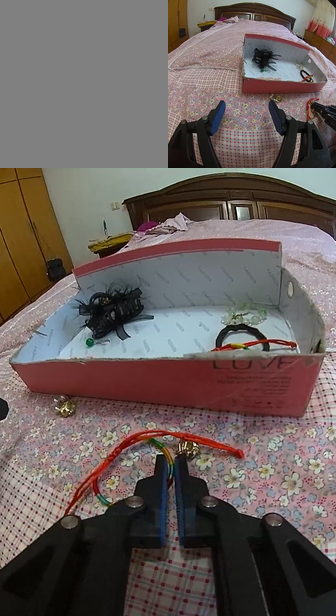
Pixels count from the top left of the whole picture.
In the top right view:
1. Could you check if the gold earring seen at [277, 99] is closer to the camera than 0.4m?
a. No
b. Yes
b. Yes
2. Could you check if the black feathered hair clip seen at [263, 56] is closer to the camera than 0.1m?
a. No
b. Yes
a. No
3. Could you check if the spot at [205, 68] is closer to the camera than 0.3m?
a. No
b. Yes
b. Yes
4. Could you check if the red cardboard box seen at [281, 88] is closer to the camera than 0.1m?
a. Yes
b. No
b. No
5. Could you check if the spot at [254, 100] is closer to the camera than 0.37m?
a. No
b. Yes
b. Yes
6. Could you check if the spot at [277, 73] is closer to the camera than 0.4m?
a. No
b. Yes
b. Yes
